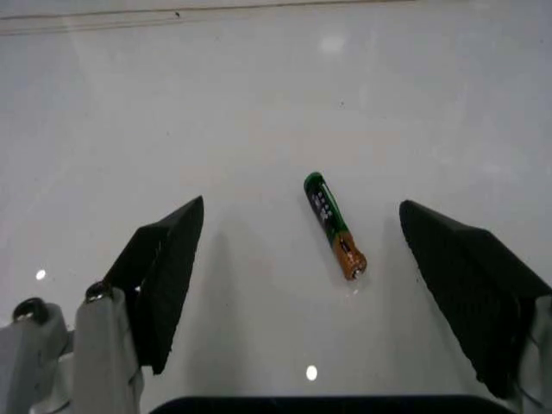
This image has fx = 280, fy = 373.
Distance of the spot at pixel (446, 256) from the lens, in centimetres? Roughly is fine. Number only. 10
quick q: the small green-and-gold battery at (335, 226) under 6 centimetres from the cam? no
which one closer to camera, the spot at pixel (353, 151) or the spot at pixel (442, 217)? spot at pixel (442, 217)
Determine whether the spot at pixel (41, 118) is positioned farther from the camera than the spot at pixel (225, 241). yes
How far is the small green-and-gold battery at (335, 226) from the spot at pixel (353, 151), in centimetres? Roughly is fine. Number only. 5
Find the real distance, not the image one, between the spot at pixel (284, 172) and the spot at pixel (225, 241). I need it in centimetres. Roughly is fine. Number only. 4
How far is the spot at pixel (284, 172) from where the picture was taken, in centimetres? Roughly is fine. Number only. 15
